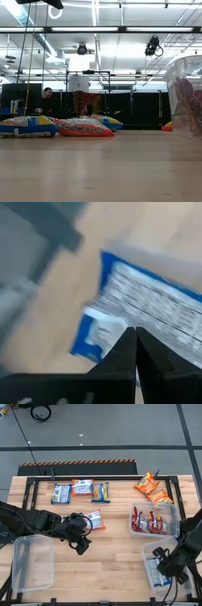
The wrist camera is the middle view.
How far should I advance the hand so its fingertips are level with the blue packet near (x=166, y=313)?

About 5.8 centimeters.

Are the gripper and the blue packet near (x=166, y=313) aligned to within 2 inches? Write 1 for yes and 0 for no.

1

